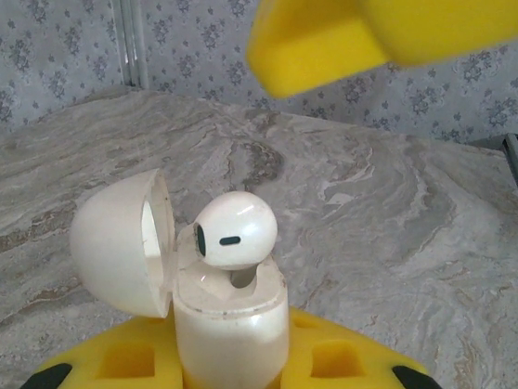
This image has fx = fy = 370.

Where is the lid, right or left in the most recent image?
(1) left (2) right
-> 1
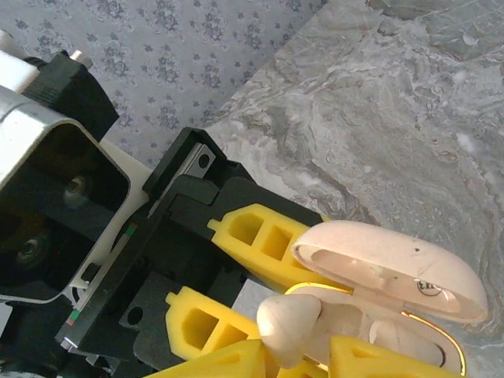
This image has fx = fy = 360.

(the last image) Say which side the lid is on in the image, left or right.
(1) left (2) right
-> 2
